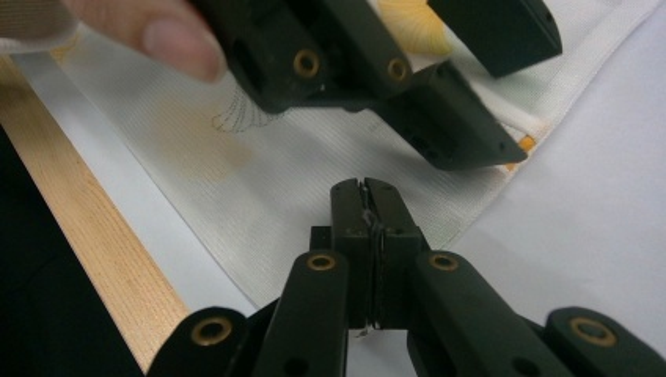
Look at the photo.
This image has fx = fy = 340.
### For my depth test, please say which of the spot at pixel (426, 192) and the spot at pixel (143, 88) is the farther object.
spot at pixel (143, 88)

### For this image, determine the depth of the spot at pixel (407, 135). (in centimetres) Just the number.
9.5

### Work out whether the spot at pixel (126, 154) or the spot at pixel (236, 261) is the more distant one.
spot at pixel (126, 154)

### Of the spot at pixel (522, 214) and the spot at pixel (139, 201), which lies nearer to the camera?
spot at pixel (522, 214)

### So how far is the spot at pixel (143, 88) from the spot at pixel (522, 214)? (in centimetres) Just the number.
15.9

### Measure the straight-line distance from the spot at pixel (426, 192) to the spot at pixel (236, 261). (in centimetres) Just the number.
6.6

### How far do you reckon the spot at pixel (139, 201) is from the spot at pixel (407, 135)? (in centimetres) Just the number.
10.7

